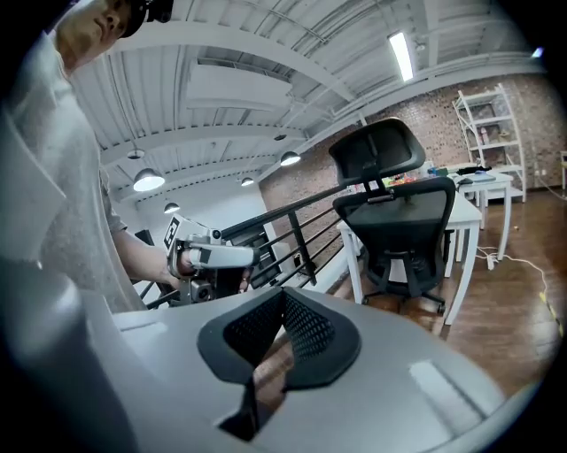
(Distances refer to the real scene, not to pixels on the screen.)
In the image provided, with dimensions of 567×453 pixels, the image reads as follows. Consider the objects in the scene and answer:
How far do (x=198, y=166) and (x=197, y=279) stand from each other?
4731 millimetres

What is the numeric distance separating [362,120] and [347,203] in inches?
134.84

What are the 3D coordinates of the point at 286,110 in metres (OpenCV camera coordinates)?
(0.044, -2.566, 2.501)

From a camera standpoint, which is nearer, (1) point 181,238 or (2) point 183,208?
(1) point 181,238

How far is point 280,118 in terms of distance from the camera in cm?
278.3

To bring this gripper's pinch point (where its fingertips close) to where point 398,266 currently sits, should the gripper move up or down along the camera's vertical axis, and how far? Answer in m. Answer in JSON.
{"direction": "down", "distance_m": 0.165}

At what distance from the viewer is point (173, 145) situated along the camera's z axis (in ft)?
5.887

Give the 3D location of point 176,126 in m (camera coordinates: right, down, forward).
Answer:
(-1.936, -1.734, 1.696)

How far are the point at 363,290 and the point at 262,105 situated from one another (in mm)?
2963

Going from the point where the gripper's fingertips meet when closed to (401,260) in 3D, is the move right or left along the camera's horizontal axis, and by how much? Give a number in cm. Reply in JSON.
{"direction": "right", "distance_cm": 56.6}

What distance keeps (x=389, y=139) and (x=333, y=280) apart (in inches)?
56.00

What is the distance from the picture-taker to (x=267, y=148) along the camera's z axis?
14.404ft

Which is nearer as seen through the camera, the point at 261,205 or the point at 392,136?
the point at 392,136

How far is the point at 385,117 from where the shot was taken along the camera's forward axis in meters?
2.144

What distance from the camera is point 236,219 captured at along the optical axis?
605.0cm

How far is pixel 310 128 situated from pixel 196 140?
3368 millimetres

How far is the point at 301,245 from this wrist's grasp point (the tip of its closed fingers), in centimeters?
115.5

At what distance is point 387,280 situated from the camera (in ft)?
1.972

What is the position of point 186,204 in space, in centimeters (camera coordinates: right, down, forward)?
(-401.1, -75.6, 474.2)

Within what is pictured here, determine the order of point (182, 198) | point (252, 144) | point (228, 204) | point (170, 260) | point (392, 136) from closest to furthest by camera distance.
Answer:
point (170, 260), point (392, 136), point (252, 144), point (182, 198), point (228, 204)

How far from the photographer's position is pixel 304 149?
4.135 meters

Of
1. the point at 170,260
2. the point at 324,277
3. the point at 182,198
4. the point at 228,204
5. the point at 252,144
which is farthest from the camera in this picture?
the point at 228,204

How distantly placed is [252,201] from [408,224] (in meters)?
6.620

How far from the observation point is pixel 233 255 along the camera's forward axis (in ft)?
0.498

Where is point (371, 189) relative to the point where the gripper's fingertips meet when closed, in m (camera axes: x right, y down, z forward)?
(0.313, -0.171, 0.310)

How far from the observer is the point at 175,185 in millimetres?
4185

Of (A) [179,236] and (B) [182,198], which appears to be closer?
(A) [179,236]
